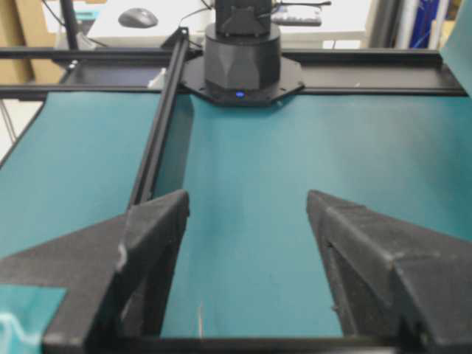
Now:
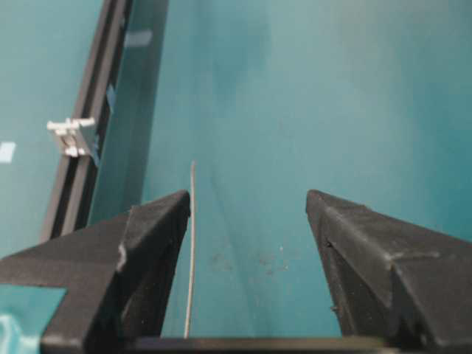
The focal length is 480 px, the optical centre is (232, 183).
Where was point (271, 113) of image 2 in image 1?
[270, 264]
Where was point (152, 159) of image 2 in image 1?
[174, 299]
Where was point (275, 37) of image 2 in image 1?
[274, 205]
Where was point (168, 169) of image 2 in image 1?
[187, 306]
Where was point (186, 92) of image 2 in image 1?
[202, 246]
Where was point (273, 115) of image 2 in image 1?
[273, 265]
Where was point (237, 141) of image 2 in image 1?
[243, 285]
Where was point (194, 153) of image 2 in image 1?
[208, 294]
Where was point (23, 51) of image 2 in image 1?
[74, 212]
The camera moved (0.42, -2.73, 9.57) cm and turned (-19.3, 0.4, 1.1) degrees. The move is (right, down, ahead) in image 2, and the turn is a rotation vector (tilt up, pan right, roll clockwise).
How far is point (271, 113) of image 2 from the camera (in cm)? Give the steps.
Match in image 1: (270, 264)
Lens distortion: small
Without the rotation = (270, 264) rotated by (19.3, -0.4, -1.1) degrees = (267, 100)
Disparity in y = 100 - 113 = -13 px
Pixels from centre = 100 - 183 = -83 px
Depth = (focal length * move down - pixels from centre * move ahead) / disparity = (480 * (-2.73) - (-83) * 9.57) / (-13) = (-1310.4 - (-794.31)) / (-13) = -516.09 / (-13) = 39.7 cm
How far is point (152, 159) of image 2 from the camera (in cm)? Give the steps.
Match in image 1: (174, 299)
Lens distortion: small
Without the rotation = (174, 299) rotated by (19.3, -0.4, -1.1) degrees = (173, 136)
Disparity in y = 136 - 159 = -23 px
Pixels from centre = 136 - 183 = -47 px
Depth = (focal length * move down - pixels from centre * move ahead) / disparity = (480 * (-2.73) - (-47) * 9.57) / (-23) = (-1310.4 - (-449.79)) / (-23) = -860.61 / (-23) = 37.4 cm
